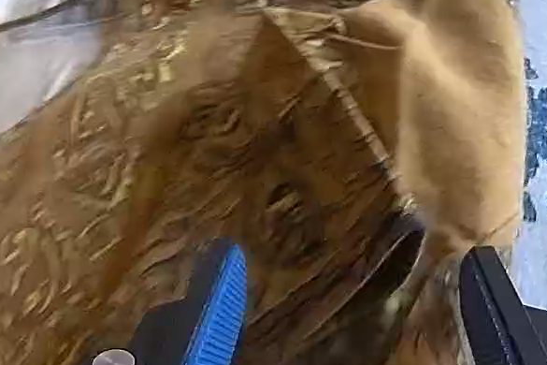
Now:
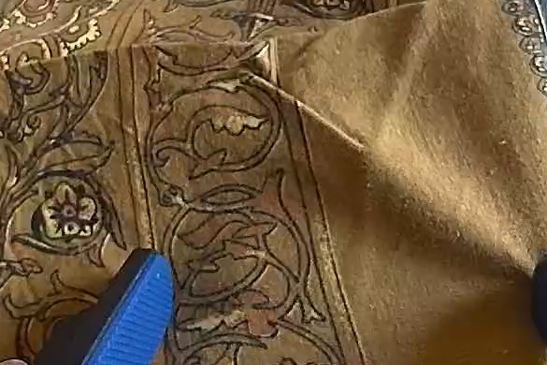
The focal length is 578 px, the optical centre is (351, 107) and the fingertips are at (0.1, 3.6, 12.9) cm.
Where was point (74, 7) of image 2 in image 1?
[160, 33]
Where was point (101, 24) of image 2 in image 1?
[185, 41]
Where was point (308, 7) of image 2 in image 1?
[333, 2]
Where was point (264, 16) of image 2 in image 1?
[306, 14]
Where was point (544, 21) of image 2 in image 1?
out of view
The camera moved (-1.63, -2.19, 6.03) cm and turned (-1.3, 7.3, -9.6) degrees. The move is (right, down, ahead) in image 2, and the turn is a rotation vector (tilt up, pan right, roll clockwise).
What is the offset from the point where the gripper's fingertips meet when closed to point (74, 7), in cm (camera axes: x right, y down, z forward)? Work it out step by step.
In image 1: (160, 33)
Lens distortion: too large to triangulate
Depth by eye ≈ 17.2 cm
Right of the camera ≈ -9.1 cm
Down from the camera ≈ -3.3 cm
Offset = (right, down, depth) − fingertips = (-9.1, -3.3, 17.2) − (0.1, 3.6, 12.9) = (-9.2, -6.9, 4.3) cm
Between the fingers? no
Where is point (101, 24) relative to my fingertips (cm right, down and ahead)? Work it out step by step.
In image 1: (185, 41)
Lens distortion: significant, but it mostly cancels in the depth
Corrected for the turn = (185, 41) rotated by (1.3, -7.3, 9.6) degrees = (117, -10)
Parallax in y = -10 − 24 = -34 px
Pixels from centre = -10 − 107 = -117 px
Depth = (focal length × move down − pixels from centre × move ahead) / parallax = (578 × (-2.19) − (-117) × 6.03) / (-34) = (-1265.82 − (-705.51)) / (-34) = -560.31 / (-34) = 16.5 cm
Right of the camera ≈ -7.7 cm
Down from the camera ≈ -2.6 cm
Offset = (right, down, depth) − fingertips = (-7.7, -2.6, 16.5) − (0.1, 3.6, 12.9) = (-7.8, -6.2, 3.6) cm
Between the fingers? no
